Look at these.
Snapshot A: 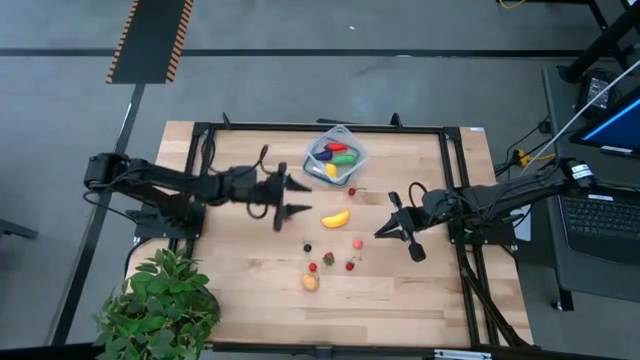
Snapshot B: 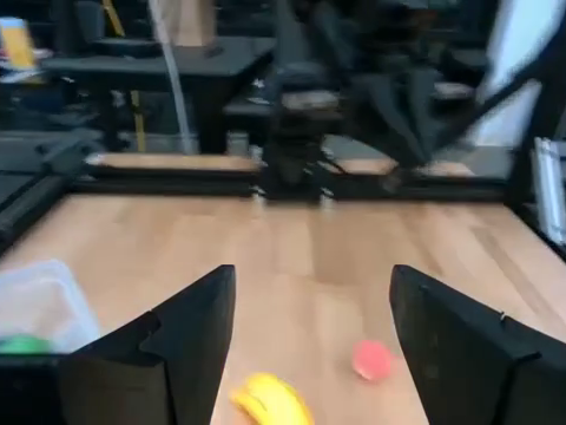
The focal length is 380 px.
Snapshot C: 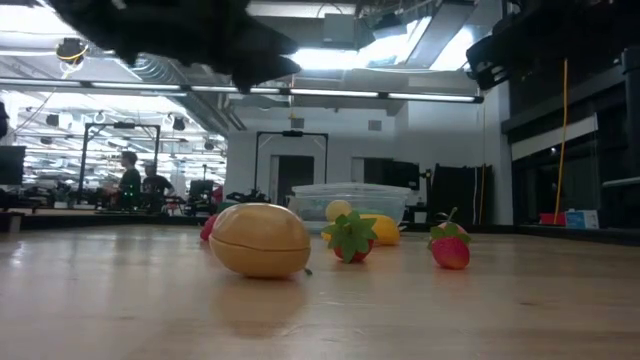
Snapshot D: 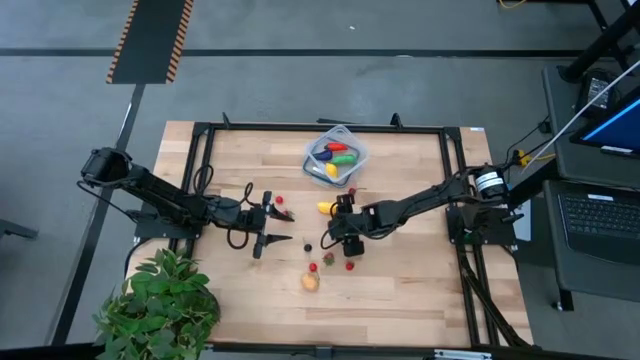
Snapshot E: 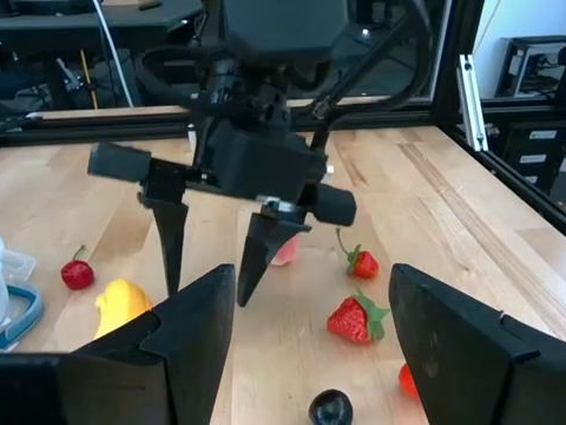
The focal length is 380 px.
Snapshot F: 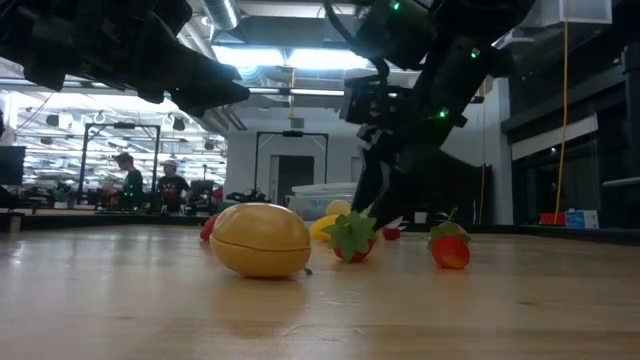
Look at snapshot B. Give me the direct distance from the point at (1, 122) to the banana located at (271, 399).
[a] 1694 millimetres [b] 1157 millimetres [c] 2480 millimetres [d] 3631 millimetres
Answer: [d] 3631 millimetres
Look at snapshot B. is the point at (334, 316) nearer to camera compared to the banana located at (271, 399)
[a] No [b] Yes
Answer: [a] No
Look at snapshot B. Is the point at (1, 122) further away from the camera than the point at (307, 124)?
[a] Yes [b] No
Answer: [a] Yes
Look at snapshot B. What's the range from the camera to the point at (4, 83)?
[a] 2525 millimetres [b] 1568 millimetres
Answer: [b] 1568 millimetres
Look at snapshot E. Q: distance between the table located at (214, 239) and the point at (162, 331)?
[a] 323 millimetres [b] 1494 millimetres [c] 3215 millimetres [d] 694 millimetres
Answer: [a] 323 millimetres
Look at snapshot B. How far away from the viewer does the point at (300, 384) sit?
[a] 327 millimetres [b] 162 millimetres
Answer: [a] 327 millimetres
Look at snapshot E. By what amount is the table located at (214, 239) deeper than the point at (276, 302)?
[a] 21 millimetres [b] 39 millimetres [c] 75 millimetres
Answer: [c] 75 millimetres
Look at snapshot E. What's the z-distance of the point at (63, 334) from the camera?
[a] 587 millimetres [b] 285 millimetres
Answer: [b] 285 millimetres
